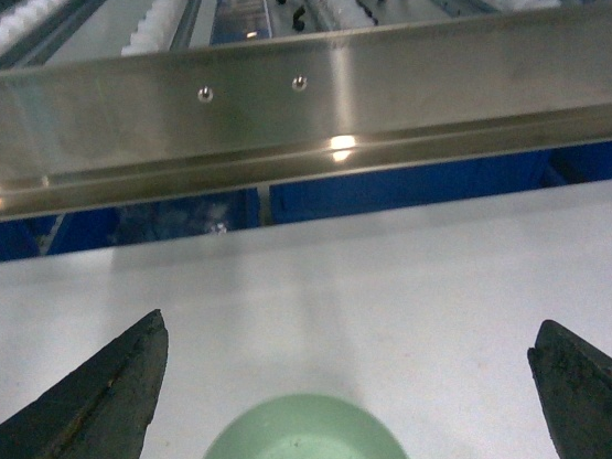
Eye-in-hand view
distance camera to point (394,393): 29.8 centimeters.
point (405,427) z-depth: 28.2 centimeters.
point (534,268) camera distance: 36.1 centimeters.
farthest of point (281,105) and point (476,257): Point (476,257).
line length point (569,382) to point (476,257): 30.1 centimeters.
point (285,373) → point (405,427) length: 8.8 centimeters.
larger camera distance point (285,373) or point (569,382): Point (285,373).
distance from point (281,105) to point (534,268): 24.8 centimeters.
